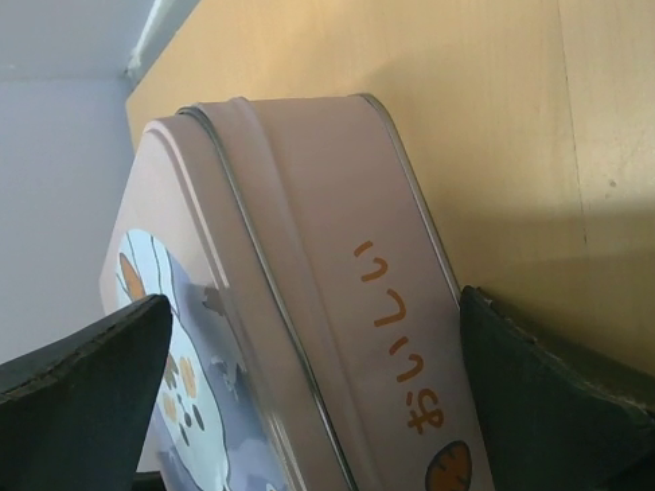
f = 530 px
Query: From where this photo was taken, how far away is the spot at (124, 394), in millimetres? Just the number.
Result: 117
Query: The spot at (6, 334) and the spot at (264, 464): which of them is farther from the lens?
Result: spot at (6, 334)
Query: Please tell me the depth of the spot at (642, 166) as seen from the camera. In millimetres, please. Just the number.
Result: 96
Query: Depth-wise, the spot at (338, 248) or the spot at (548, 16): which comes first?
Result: spot at (548, 16)
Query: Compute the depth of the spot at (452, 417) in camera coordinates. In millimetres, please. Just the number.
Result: 132
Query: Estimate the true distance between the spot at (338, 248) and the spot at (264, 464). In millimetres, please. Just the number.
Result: 54
